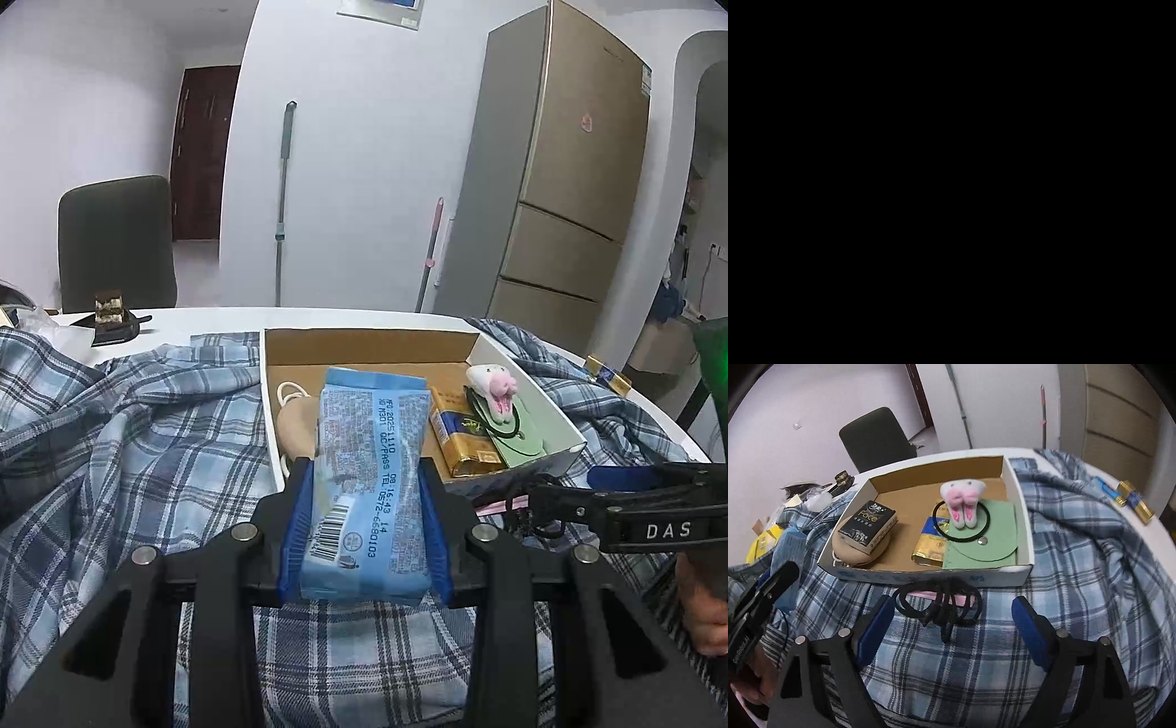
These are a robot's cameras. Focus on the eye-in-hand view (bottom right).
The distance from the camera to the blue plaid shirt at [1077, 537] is 15.9 centimetres.
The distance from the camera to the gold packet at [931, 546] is 17.5 centimetres.
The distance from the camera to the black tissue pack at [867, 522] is 18.3 centimetres.
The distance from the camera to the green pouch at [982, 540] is 16.4 centimetres.
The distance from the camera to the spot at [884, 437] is 81.5 centimetres.
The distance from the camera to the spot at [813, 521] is 27.9 centimetres.
